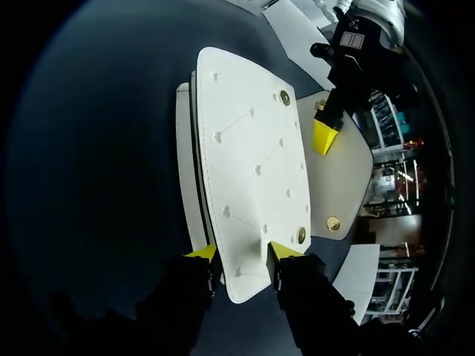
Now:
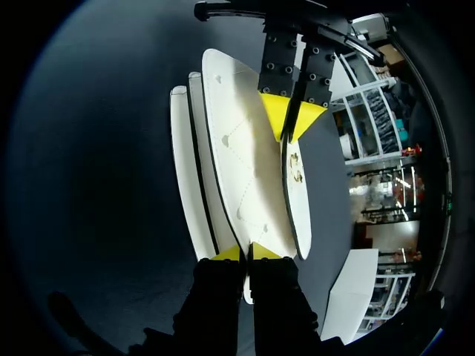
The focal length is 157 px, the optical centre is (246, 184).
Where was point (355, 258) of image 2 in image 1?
[355, 254]
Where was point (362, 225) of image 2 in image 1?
[365, 219]
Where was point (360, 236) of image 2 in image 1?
[363, 229]
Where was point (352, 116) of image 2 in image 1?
hidden
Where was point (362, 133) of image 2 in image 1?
[363, 127]
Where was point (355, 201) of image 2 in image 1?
hidden
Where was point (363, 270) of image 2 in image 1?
[363, 266]
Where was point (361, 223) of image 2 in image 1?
[363, 217]
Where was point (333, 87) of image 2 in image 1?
hidden
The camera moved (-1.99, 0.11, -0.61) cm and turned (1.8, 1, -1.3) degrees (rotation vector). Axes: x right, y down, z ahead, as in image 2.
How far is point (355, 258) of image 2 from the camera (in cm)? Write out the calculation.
Same point in image 1: (355, 254)
Lens distortion: too large to triangulate
Depth ≈ 48.6 cm
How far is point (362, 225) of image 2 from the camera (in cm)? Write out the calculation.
Same point in image 1: (365, 219)
Lens distortion: too large to triangulate
Depth ≈ 286.7 cm
